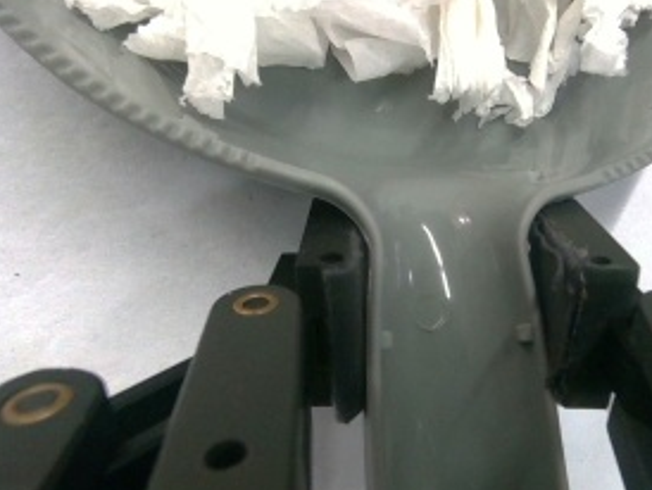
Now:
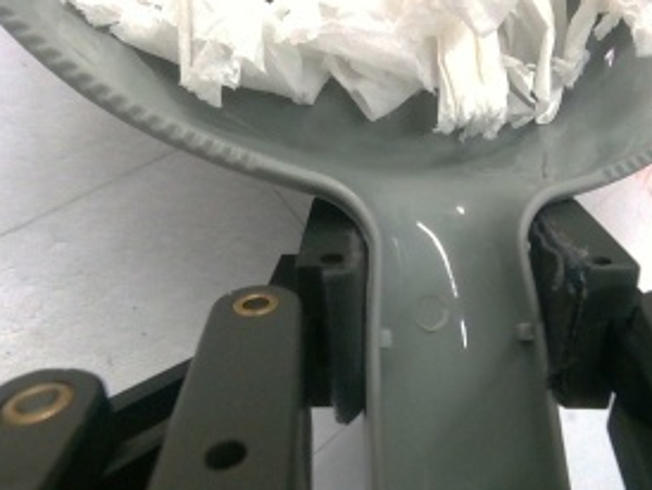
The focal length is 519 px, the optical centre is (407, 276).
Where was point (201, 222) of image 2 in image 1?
[43, 110]
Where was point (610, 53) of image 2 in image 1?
out of view
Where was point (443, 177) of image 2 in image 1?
moved
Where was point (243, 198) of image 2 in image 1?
hidden
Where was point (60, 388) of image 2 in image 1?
on the gripper
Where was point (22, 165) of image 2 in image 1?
out of view
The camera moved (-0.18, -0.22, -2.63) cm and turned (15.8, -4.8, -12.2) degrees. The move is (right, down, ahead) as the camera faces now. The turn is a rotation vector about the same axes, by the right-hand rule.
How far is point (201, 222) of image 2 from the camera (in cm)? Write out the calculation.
Same point in image 1: (43, 110)
Lens distortion: small
Without the rotation = (43, 110) rotated by (-15.8, 4.8, 12.2) degrees = (148, 202)
Disparity in x = 148 − 201 = -53 px
Pixels from centre = 148 − 407 = -259 px
Depth = (focal length × move right − pixels from centre × move ahead) ÷ disparity = (519 × (-0.18) − (-259) × (-2.63)) ÷ (-53) = (-93.42 − 681.17) ÷ (-53) = -774.59 ÷ (-53) = 14.6 cm
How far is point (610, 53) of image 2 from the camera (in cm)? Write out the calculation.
Same point in image 1: out of view, so can't triangulate
Depth by eye ≈ 12.4 cm
